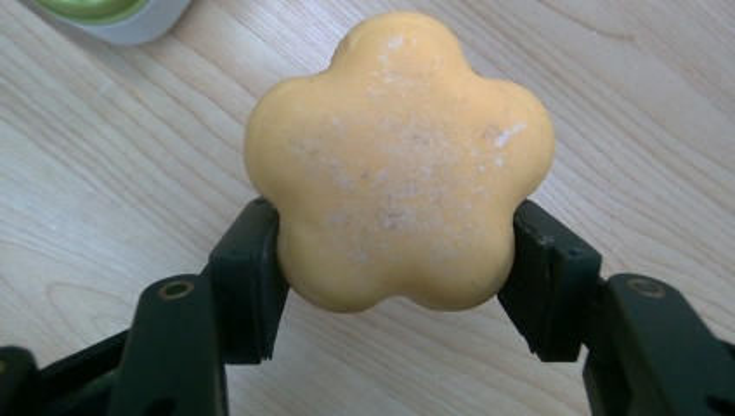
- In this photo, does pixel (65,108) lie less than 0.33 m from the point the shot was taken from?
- Yes
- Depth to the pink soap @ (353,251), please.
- Not in this picture
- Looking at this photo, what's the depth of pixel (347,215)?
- 0.072 m
